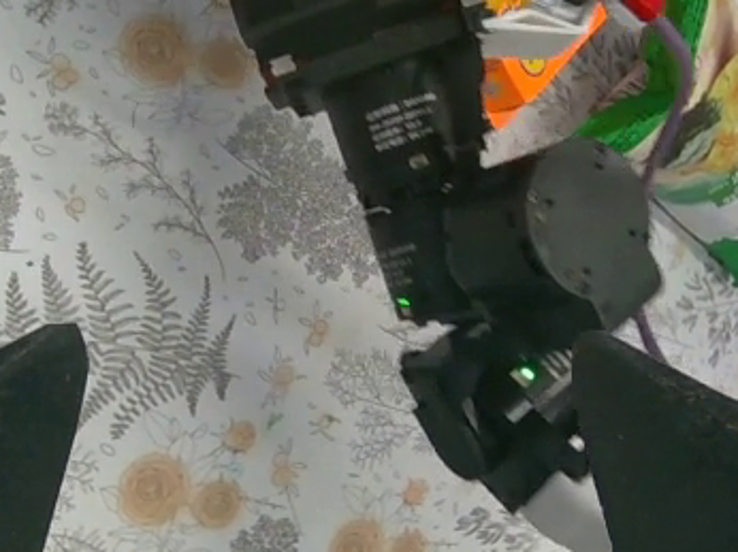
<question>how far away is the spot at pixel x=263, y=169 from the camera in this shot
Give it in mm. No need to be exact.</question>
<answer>About 481 millimeters</answer>
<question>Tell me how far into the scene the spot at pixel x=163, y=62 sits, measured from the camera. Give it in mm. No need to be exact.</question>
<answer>About 442 millimeters</answer>
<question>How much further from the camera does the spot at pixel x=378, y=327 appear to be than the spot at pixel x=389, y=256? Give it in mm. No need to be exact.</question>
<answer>About 180 millimeters</answer>
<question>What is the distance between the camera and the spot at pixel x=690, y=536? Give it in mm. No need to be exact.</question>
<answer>About 104 millimeters</answer>
